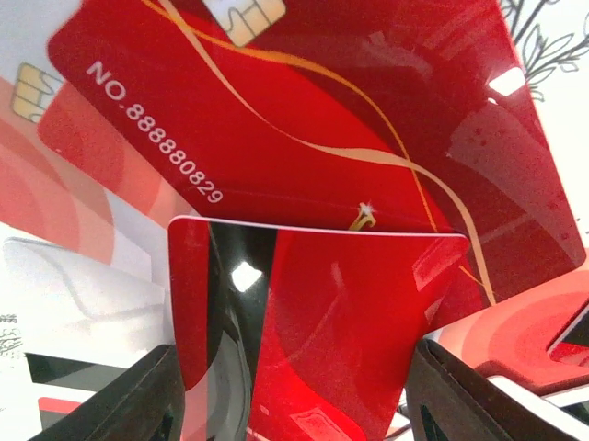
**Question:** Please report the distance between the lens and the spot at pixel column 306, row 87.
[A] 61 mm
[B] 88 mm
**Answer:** A

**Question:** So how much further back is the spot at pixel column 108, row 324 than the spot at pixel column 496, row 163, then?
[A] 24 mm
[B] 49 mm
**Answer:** A

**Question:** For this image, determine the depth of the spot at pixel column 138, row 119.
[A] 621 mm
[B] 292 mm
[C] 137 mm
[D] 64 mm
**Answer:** D

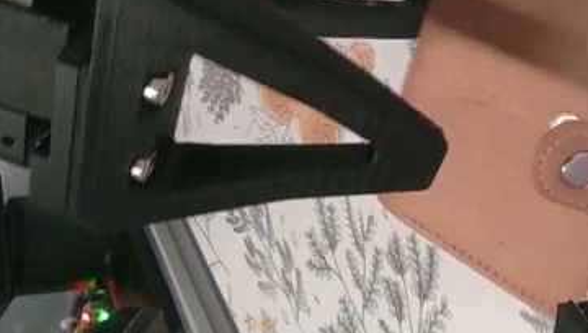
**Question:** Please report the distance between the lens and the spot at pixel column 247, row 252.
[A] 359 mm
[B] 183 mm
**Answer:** A

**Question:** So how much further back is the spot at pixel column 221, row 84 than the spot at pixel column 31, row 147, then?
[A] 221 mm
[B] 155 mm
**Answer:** A

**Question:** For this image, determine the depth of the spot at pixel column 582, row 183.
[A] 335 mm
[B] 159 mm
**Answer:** B

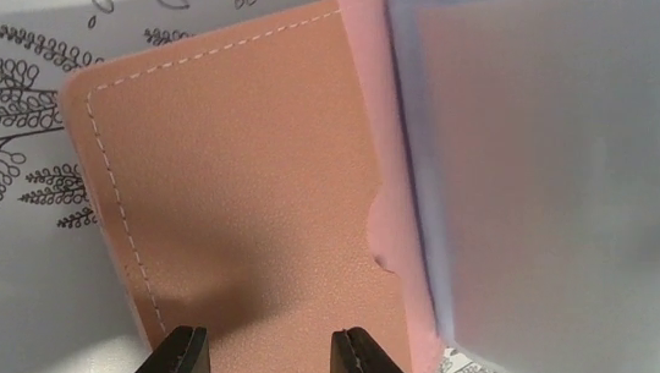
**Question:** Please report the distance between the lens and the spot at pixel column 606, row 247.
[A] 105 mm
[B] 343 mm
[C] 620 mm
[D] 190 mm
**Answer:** A

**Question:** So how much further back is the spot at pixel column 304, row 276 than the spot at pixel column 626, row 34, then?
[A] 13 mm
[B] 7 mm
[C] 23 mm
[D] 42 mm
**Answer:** C

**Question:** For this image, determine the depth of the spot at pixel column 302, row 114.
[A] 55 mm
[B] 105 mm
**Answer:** B

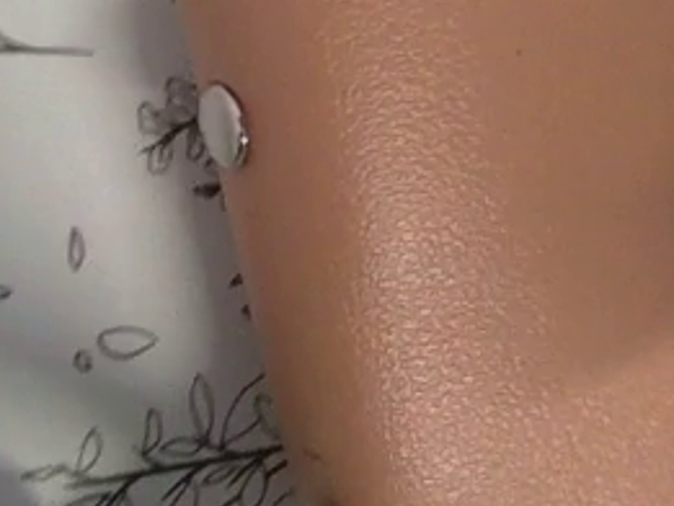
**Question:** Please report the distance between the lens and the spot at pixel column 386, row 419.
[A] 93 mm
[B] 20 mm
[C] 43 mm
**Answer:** A

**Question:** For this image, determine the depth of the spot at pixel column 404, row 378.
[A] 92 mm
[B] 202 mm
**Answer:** A

